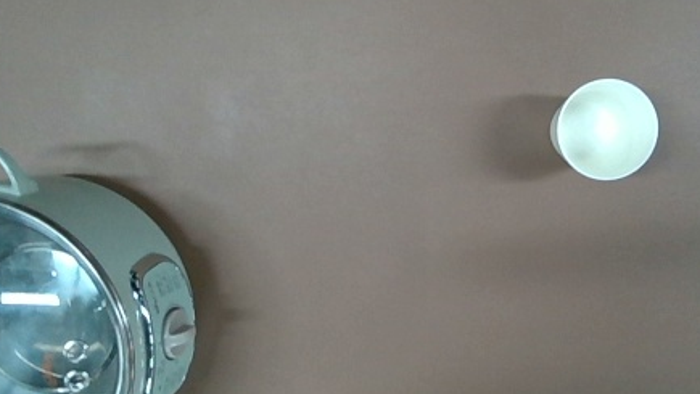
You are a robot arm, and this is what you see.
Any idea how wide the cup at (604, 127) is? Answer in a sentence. The cup at (604, 127) is approximately 80 mm in width.
